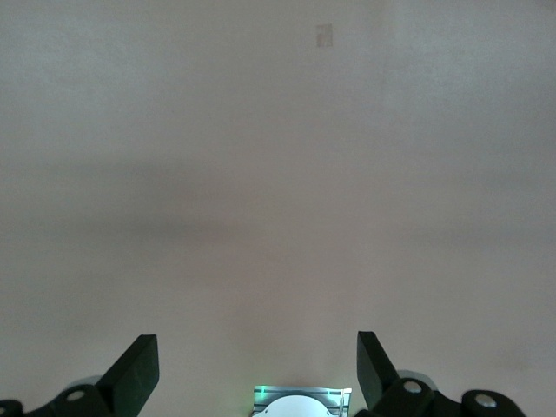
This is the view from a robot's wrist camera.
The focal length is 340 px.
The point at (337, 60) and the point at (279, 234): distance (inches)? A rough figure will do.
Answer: 11in
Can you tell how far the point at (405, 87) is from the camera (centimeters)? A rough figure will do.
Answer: 50cm
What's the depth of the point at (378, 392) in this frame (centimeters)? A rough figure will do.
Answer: 12cm
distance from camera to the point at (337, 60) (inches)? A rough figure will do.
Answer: 19in
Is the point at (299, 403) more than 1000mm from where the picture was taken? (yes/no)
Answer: no
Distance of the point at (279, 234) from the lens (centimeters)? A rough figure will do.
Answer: 57cm
